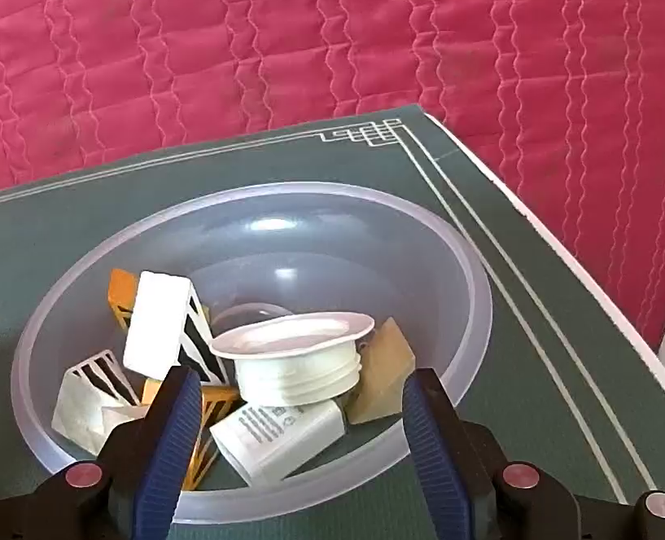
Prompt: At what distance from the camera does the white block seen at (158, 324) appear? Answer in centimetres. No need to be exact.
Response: The distance from the camera to the white block seen at (158, 324) is 19 centimetres.

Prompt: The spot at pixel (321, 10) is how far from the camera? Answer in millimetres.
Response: The spot at pixel (321, 10) sits 478 millimetres from the camera.

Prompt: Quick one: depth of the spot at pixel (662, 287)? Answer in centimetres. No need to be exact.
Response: Measured from the camera, the spot at pixel (662, 287) is 74 centimetres away.

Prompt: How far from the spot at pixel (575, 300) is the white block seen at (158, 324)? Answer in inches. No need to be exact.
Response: The vector from the white block seen at (158, 324) to the spot at pixel (575, 300) has a length of 8 inches.

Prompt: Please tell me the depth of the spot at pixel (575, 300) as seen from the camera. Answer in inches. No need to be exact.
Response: From the lens, the spot at pixel (575, 300) is about 10 inches away.

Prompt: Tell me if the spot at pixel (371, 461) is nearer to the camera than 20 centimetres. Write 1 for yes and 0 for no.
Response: 1

